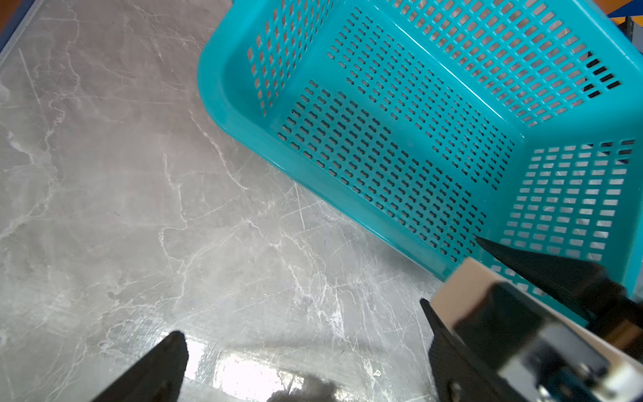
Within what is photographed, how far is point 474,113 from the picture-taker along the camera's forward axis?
1.039ft

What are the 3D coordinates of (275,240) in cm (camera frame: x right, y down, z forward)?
(-4.4, 3.5, 23.7)

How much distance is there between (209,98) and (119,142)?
132 mm

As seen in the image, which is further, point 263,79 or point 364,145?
point 364,145

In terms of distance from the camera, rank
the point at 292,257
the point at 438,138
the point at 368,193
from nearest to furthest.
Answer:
the point at 292,257 < the point at 368,193 < the point at 438,138

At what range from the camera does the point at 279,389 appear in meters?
0.229

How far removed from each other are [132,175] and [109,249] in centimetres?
6.0

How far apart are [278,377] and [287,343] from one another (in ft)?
0.092

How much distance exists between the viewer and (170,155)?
0.217 m

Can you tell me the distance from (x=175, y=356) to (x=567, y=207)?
0.345 metres

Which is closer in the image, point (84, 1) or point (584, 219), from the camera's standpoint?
point (84, 1)

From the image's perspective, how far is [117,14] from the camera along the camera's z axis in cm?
21.3

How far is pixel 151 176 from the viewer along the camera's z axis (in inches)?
8.31

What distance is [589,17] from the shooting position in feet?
0.742

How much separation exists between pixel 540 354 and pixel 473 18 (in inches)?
11.56

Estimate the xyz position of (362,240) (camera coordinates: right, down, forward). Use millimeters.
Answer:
(41, 38, 263)

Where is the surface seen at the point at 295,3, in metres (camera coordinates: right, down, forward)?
(-0.019, -0.133, 0.182)

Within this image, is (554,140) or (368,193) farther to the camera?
(554,140)

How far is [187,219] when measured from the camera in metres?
0.217

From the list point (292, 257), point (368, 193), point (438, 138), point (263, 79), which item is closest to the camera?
point (263, 79)

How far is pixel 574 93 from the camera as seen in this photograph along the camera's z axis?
0.277 m

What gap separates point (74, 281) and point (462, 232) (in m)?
0.373

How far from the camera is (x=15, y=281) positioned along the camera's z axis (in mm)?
180
